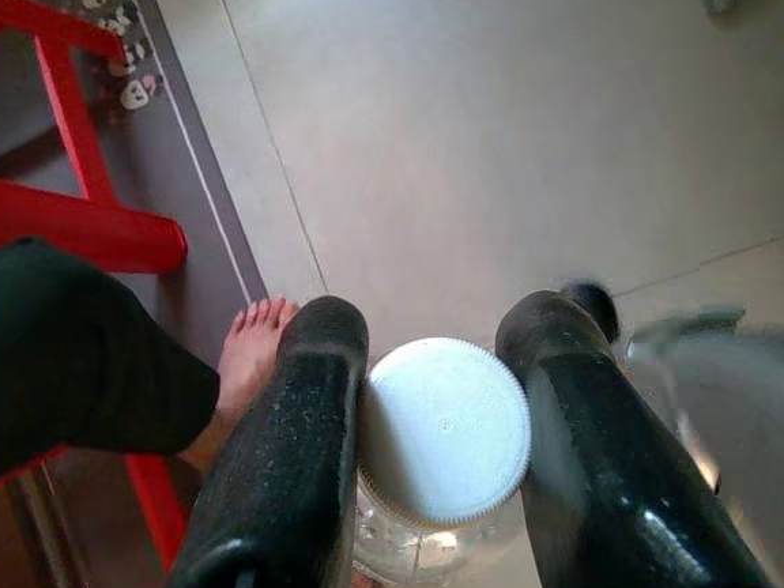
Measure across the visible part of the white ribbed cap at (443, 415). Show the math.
Physical size ~ 2.7 cm
Edge pixels: (443, 338), (443, 524)
Apparent size = 524 - 338 = 186 px
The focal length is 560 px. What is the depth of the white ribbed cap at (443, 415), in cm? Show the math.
Depth = focal length * physical size / apparent size = 560 * 2.7 / 186 = 8.1 cm
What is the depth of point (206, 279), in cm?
74.2
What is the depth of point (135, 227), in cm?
66.0
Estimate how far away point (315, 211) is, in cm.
69.1
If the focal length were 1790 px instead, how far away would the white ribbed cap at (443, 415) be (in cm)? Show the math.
Depth = focal length * physical size / apparent size = 1790 * 2.7 / 186 = 26.0 cm
